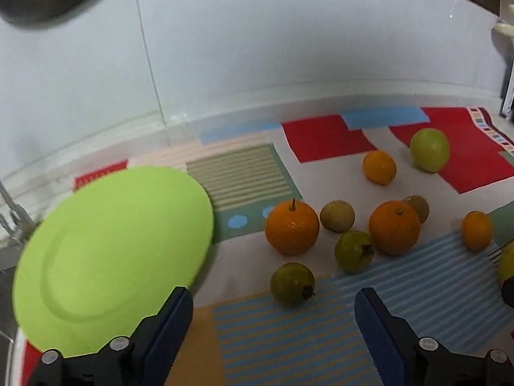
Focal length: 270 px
### Depth check: which is nearer the camera, the lime-green plate or the green apple? Tell me briefly.
The lime-green plate, it seems.

### How far off is the green apple seen at (x=429, y=149) from the patterned cloth seen at (x=289, y=361)? Tell me briefly.
Approximately 25 centimetres.

### Before I do anything, I need to know how wide the small green fruit is. Tell me briefly.
Close to 3 centimetres.

### For the log: distance between the small green fruit seen at (x=291, y=284) and the lime-green plate seen at (x=112, y=256)? Tell me briefly.
Around 16 centimetres, point to point.

